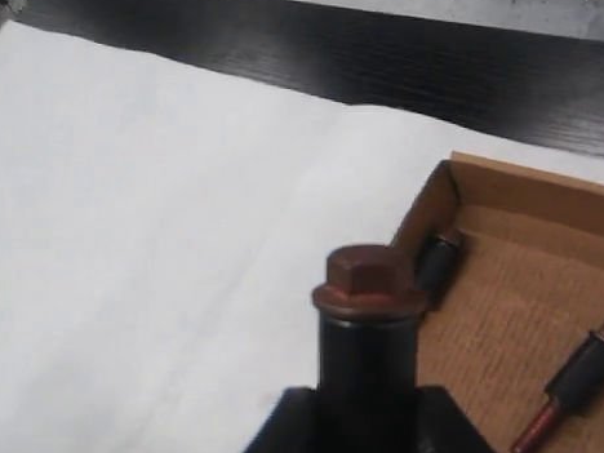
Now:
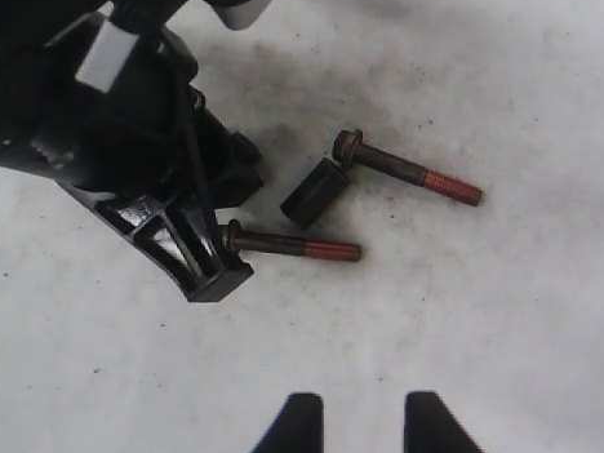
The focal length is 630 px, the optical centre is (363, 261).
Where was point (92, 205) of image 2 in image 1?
moved
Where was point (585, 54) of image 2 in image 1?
out of view
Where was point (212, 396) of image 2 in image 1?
out of view
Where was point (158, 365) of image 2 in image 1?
out of view
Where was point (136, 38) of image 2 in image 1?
moved
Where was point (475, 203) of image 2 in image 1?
out of view
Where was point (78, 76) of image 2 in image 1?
moved
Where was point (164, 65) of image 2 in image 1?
moved
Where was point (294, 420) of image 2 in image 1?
on the gripper
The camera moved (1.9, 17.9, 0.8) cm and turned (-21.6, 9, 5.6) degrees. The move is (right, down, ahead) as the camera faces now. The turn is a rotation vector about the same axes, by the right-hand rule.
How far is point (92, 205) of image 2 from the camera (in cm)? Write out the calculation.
In image 1: it moved, so can't triangulate
Estimated depth ≈ 24.1 cm
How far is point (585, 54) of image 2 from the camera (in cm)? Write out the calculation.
In image 1: out of view, so can't triangulate
Estimated depth ≈ 28.9 cm
